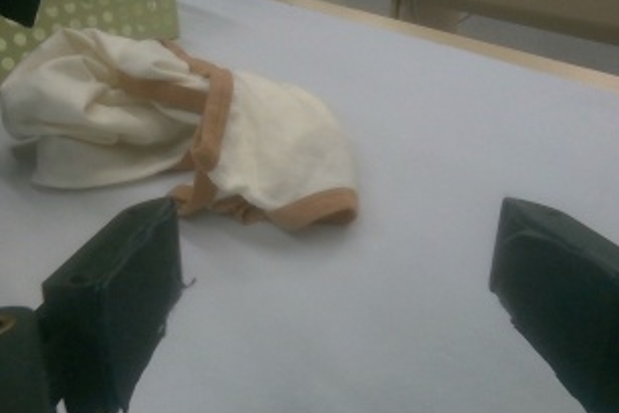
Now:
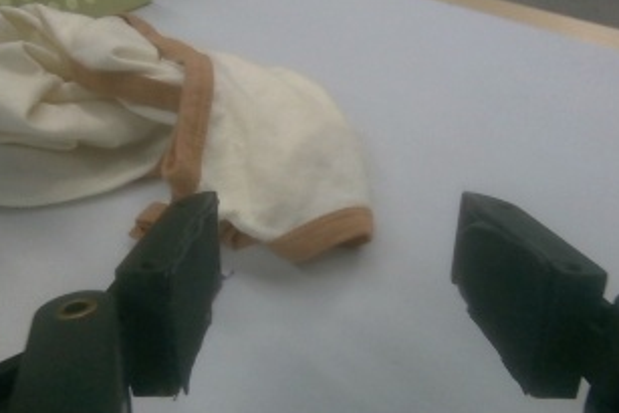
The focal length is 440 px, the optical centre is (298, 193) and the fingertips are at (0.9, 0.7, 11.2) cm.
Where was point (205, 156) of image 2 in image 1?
[223, 144]
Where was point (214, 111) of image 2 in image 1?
[232, 110]
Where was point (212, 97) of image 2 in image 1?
[231, 99]
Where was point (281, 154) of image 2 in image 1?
[285, 144]
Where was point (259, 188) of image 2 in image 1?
[265, 169]
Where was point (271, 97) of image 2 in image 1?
[279, 102]
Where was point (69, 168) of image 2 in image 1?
[109, 159]
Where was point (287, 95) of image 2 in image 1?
[292, 102]
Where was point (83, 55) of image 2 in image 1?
[129, 67]
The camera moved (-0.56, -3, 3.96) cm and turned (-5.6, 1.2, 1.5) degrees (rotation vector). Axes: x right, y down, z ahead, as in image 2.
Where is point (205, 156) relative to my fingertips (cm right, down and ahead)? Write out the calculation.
Same point in image 1: (223, 144)
Lens distortion: small
Without the rotation = (223, 144) rotated by (5.6, -1.2, -1.5) degrees = (210, 102)
Shift in y = 102 - 156 = -54 px
Pixels from centre = 102 - 193 = -91 px
Depth = (focal length * move down - pixels from centre * move ahead) / shift = (440 * (-3) - (-91) * 3.96) / (-54) = (-1320 - (-360.36)) / (-54) = -959.64 / (-54) = 17.8 cm
Right of the camera = (x - centre x) * depth / focal length = (205 - 298) * 17.8 / 440 = -3.8 cm
Down from the camera = (y - centre y) * depth / focal length = (156 - 193) * 17.8 / 440 = -1.5 cm
Offset = (right, down, depth) - fingertips = (-3.8, -1.5, 17.8) - (0.9, 0.7, 11.2) = (-4.7, -2.2, 6.6) cm
If I closed now, would that point be between the fingertips? no
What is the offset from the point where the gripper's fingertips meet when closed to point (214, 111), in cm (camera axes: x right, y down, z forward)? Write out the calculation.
Same point in image 1: (232, 110)
Lens distortion: small
Without the rotation = (232, 110) rotated by (5.6, -1.2, -1.5) degrees = (218, 66)
Shift in y = 66 - 111 = -45 px
Pixels from centre = 66 - 193 = -127 px
Depth = (focal length * move down - pixels from centre * move ahead) / shift = (440 * (-3) - (-127) * 3.96) / (-45) = (-1320 - (-502.92)) / (-45) = -817.08 / (-45) = 18.2 cm
Right of the camera = (x - centre x) * depth / focal length = (214 - 298) * 18.2 / 440 = -3.5 cm
Down from the camera = (y - centre y) * depth / focal length = (111 - 193) * 18.2 / 440 = -3.4 cm
Offset = (right, down, depth) - fingertips = (-3.5, -3.4, 18.2) - (0.9, 0.7, 11.2) = (-4.4, -4.1, 7.0) cm
If I closed now, would that point be between the fingertips? no
